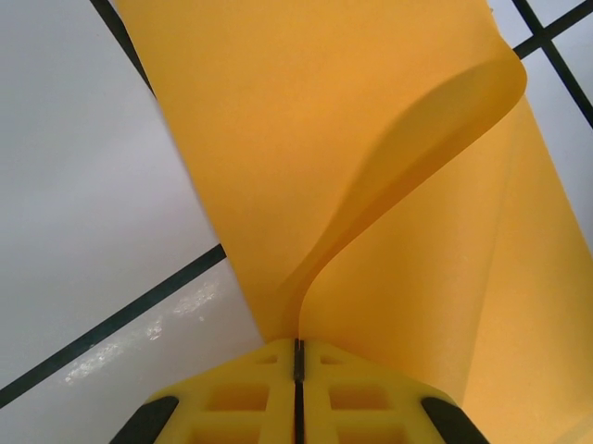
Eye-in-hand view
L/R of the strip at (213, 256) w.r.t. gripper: left
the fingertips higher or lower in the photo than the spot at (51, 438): higher
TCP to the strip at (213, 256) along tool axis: 1.3 cm
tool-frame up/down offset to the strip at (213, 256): 2.2 cm up
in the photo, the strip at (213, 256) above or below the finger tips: above
